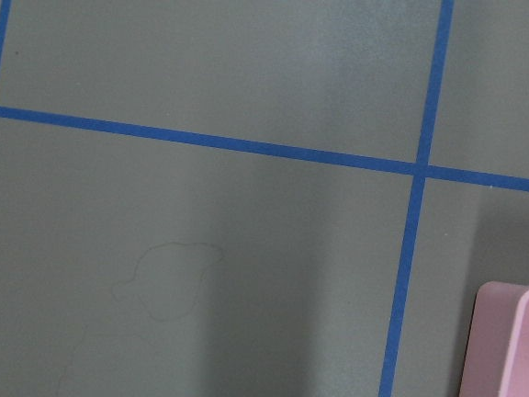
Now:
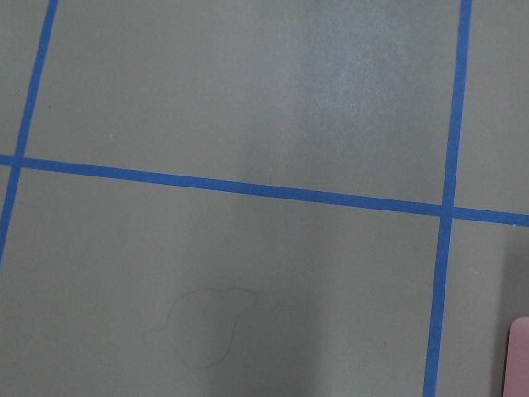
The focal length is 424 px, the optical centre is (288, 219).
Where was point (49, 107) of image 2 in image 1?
[15, 52]
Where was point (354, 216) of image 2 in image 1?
[324, 173]
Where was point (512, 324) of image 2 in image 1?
[479, 289]
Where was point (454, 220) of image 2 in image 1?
[427, 179]
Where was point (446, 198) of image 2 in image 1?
[421, 155]
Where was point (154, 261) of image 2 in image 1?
[121, 214]
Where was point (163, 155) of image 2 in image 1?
[131, 105]
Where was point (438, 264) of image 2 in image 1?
[408, 225]
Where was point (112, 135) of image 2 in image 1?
[79, 83]
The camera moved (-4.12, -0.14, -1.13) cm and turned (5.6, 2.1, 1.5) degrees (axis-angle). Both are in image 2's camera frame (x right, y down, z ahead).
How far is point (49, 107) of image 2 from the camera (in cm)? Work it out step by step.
Match in image 1: (15, 52)
Lens distortion: small
Without the rotation = (15, 52) rotated by (-5.6, -2.1, -1.5) degrees = (-2, 102)
Parallax in x = -2 - 49 = -51 px
Pixels from centre = -2 - 288 = -290 px
Depth = (focal length * move right - pixels from centre * move ahead) / parallax = (424 * (-4.12) - (-290) * (-1.13)) / (-51) = (-1746.88 - 327.7) / (-51) = -2074.58 / (-51) = 40.7 cm
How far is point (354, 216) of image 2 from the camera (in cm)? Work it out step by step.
Match in image 1: (324, 173)
Lens distortion: small
Without the rotation = (324, 173) rotated by (-5.6, -2.1, -1.5) degrees = (308, 214)
Parallax in x = 308 - 354 = -46 px
Pixels from centre = 308 - 288 = 20 px
Depth = (focal length * move right - pixels from centre * move ahead) / parallax = (424 * (-4.12) - 20 * (-1.13)) / (-46) = (-1746.88 - (-22.6)) / (-46) = -1724.28 / (-46) = 37.5 cm
